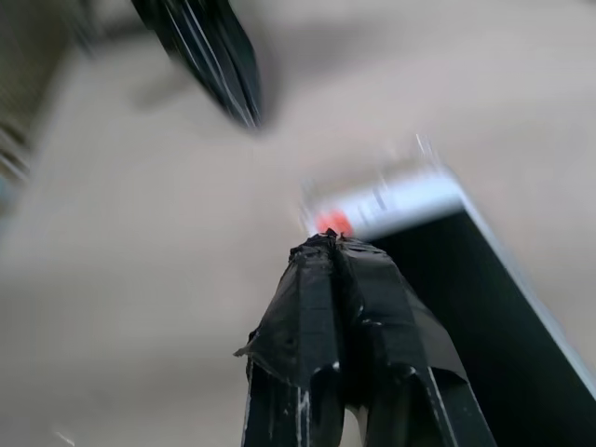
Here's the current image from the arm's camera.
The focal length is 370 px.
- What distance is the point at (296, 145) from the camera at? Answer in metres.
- Approximately 0.167 m.
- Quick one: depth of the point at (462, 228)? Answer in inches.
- Approximately 5.1 in.
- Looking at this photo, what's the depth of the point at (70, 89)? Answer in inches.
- Approximately 9.2 in.
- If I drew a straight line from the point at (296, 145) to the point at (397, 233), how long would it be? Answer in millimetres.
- Approximately 63 mm.
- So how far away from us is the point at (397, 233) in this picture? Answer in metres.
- Approximately 0.133 m.
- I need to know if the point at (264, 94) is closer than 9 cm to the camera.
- No.
